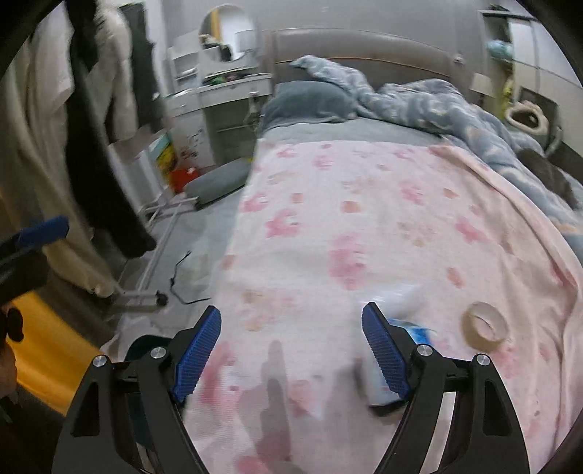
Now determine: the spot at (443, 261) or the spot at (231, 417), which is farther from the camera? Use a full sentence.
Between the spot at (443, 261) and the spot at (231, 417), the one lying at greater depth is the spot at (443, 261).

How far off is the spot at (242, 424) from whoever took this picture? Use a full sentence.
The range from the camera to the spot at (242, 424) is 12 centimetres.

How far away does the spot at (252, 212) sit from the point where this was shot? Use a full sentence.
The distance from the camera to the spot at (252, 212) is 34 centimetres.

Which sits further from the lens, the spot at (273, 135) or the spot at (126, 267)? Use a full sentence.
Comparing the spot at (273, 135) and the spot at (126, 267), the more distant object is the spot at (126, 267).

the spot at (312, 334) further than 30 centimetres from cam
Return a boolean.
False

